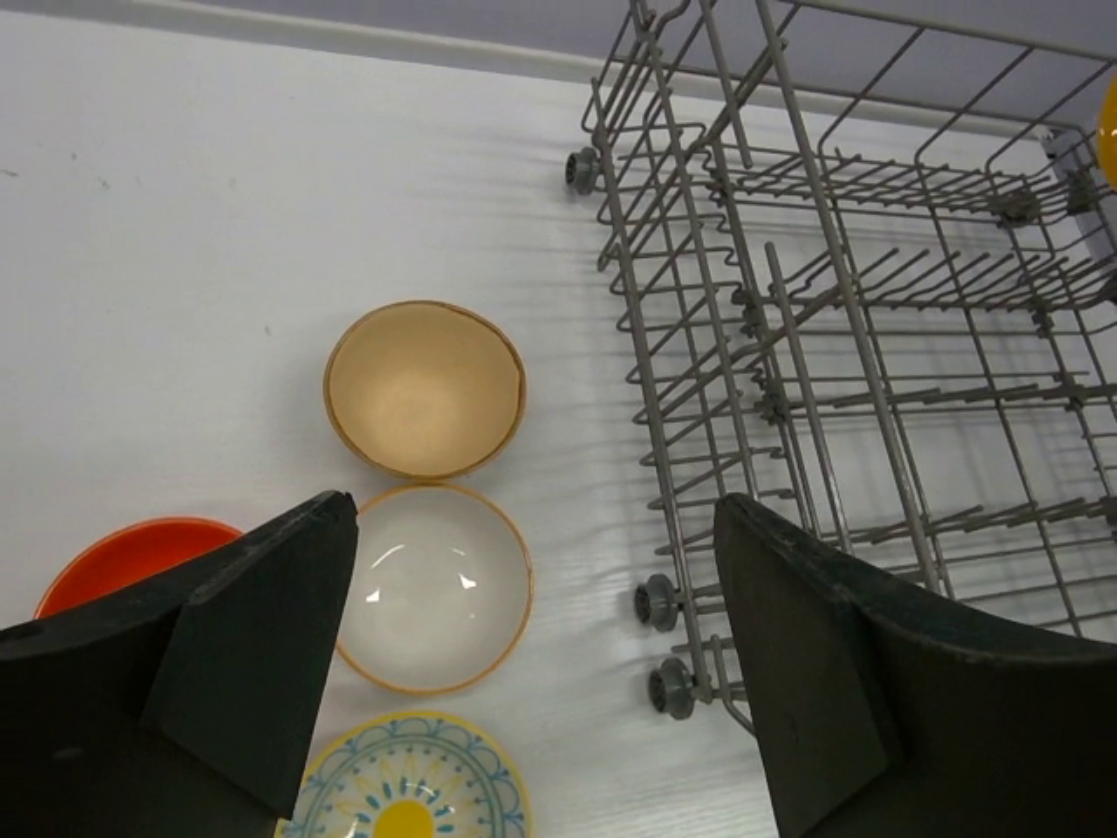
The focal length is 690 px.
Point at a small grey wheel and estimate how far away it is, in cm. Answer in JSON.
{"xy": [657, 610], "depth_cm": 41.6}
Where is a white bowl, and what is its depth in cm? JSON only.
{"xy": [440, 592], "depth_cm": 41.1}
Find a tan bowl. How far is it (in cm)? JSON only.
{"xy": [424, 379], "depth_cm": 44.1}
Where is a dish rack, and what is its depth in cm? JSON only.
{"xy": [960, 426], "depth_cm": 56.7}
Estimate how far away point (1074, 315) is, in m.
0.617
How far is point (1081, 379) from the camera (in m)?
0.604
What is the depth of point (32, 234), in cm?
41.4
